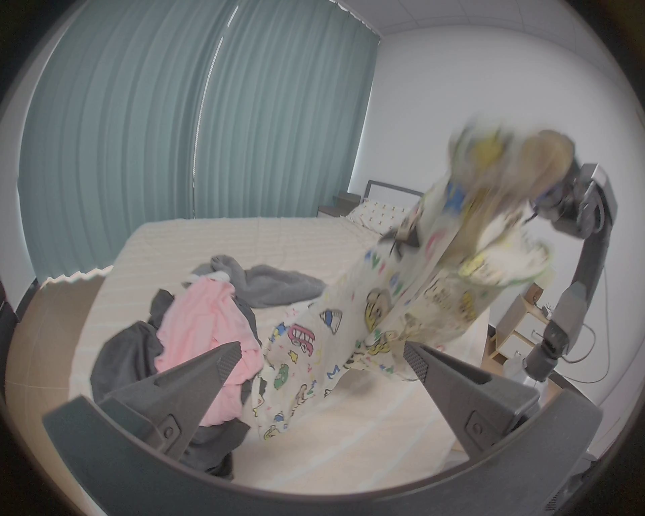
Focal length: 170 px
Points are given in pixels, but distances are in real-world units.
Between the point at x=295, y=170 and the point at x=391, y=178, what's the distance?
The segment joining the point at x=295, y=170 and the point at x=391, y=178 has a length of 95.0 cm.
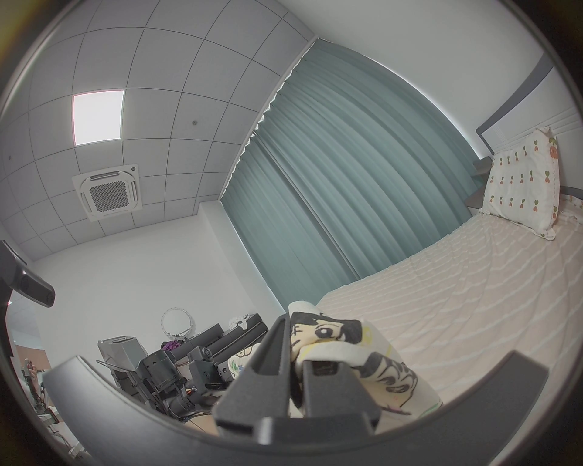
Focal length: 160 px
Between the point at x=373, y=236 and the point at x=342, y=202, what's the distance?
The segment joining the point at x=373, y=236 and the point at x=342, y=202 has a length of 47.4 cm.
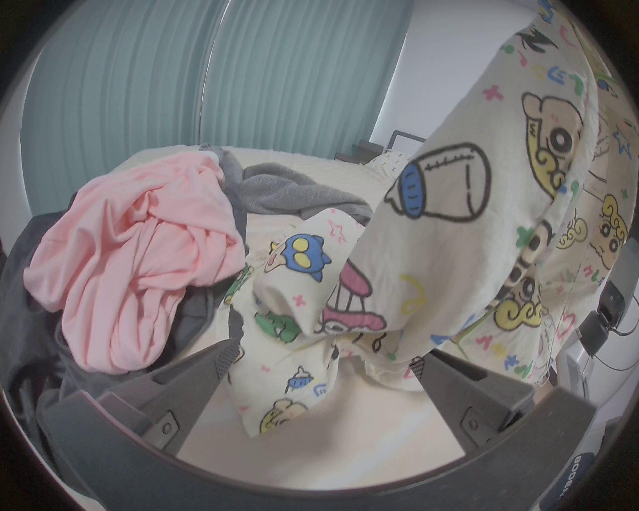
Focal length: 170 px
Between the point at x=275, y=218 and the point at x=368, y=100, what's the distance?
The segment joining the point at x=275, y=218 and the point at x=368, y=100 has a length of 194.5 cm.
